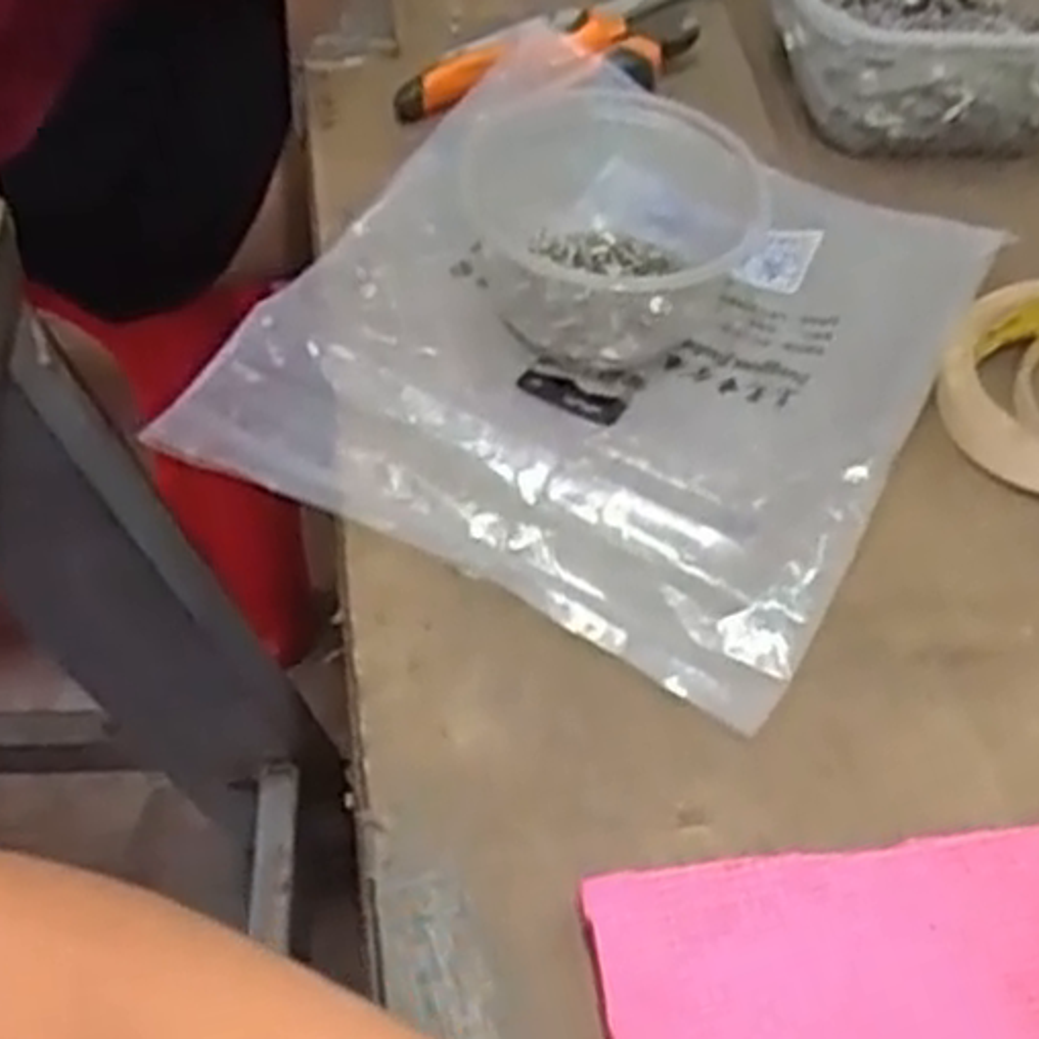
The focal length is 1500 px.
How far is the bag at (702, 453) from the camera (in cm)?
57.2
